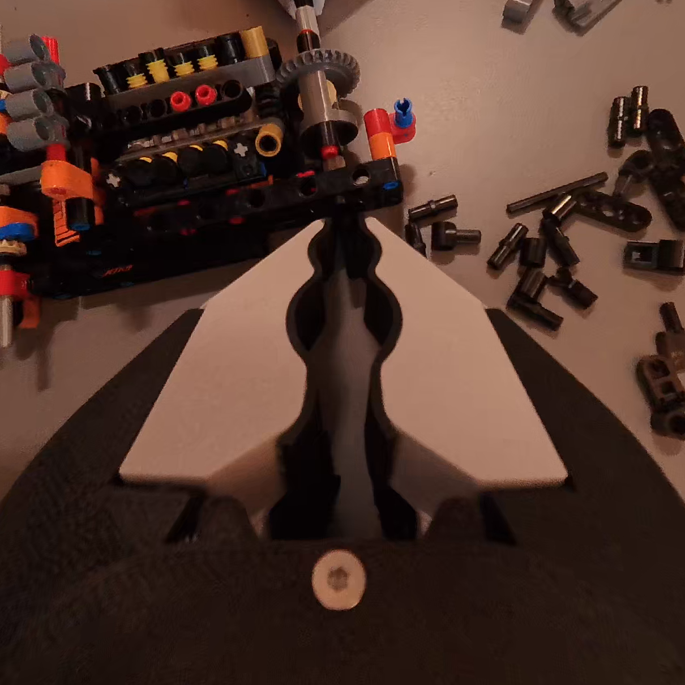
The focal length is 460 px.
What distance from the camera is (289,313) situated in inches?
3.66

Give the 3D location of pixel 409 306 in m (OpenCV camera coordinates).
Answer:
(0.014, -0.009, 0.095)

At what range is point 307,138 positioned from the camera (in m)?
0.129

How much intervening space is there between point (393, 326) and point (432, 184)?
0.250 feet

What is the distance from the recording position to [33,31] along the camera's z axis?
0.178 m

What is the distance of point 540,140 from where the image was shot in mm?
143

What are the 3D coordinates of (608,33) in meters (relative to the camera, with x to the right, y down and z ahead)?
(0.093, -0.108, 0.140)

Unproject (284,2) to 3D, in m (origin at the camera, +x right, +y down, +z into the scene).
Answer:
(-0.022, -0.128, 0.150)

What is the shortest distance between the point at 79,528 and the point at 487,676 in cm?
4.9

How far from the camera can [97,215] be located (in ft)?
0.428

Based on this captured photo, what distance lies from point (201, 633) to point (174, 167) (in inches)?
4.48

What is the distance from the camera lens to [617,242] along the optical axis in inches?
5.42

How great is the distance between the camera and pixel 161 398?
0.255ft

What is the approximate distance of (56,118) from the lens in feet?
0.390

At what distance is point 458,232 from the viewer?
140 mm
